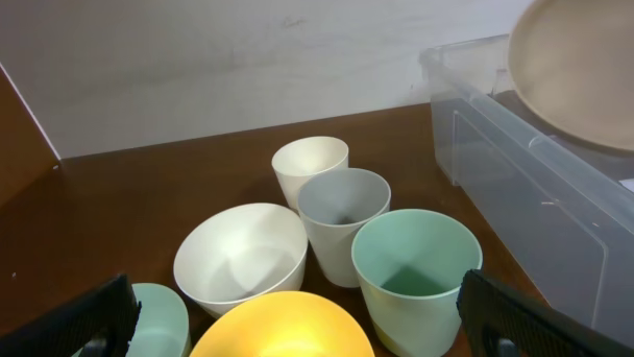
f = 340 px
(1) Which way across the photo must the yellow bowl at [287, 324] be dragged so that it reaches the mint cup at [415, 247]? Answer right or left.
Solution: right
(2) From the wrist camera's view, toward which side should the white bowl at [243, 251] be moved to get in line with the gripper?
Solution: right
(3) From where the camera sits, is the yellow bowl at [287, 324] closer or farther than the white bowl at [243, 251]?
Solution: closer
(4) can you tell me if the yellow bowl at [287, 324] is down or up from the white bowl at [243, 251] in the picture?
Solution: down
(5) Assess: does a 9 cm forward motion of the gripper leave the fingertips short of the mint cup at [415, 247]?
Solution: yes
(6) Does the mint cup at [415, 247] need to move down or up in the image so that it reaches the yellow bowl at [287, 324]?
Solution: down
